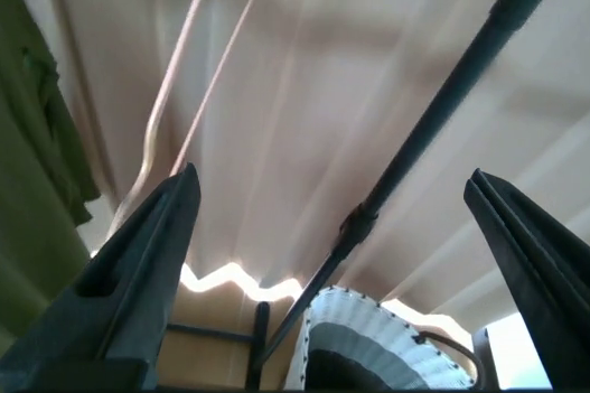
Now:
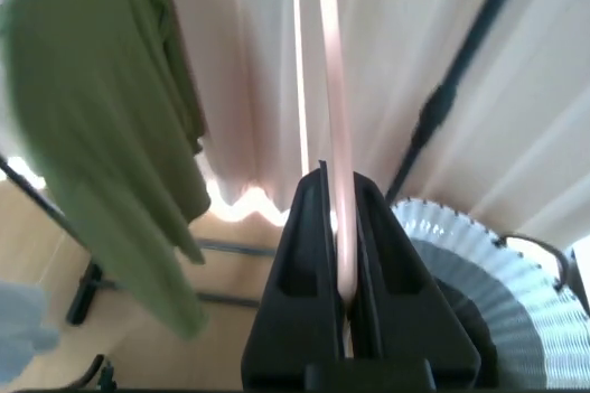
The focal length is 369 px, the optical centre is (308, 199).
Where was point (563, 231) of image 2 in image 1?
[477, 312]
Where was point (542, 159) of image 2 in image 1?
[460, 248]
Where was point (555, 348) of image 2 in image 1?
out of view
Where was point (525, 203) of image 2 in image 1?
[444, 285]
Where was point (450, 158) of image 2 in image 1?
[376, 240]
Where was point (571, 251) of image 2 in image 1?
[484, 330]
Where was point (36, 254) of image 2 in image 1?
out of view
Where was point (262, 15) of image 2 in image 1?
[189, 88]
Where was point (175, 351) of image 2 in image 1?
out of view
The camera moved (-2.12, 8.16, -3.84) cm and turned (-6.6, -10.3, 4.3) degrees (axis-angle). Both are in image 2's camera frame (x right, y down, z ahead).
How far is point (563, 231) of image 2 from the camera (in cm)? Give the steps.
Match in image 1: (477, 312)
Lens distortion: small
Without the rotation = (477, 312) rotated by (6.6, 10.3, -4.3) degrees = (567, 260)
Shift in y = 260 − 231 = 29 px
Pixels from centre = 260 − 199 = 61 px
Depth = (focal length × move down − pixels from centre × move ahead) / shift = (369 × 8.16 − 61 × (-3.84)) / 29 = (3011.04 − (-234.24)) / 29 = 3245.28 / 29 = 111.9 cm
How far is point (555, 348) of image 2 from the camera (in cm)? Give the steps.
Match in image 1: out of view, so can't triangulate
Depth by eye ≈ 71.4 cm
